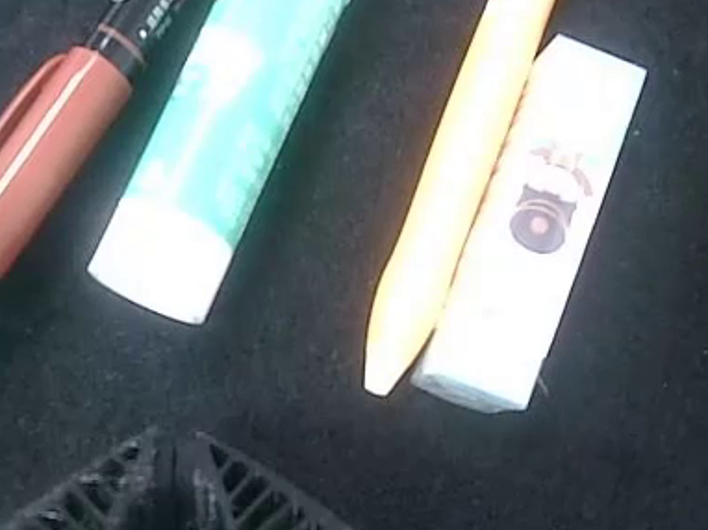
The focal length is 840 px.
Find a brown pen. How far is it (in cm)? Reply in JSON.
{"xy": [63, 112], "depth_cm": 13.4}
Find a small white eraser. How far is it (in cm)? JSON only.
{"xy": [536, 217], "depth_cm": 13.4}
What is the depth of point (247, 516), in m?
0.11
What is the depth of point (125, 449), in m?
0.12
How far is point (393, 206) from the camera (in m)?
0.15
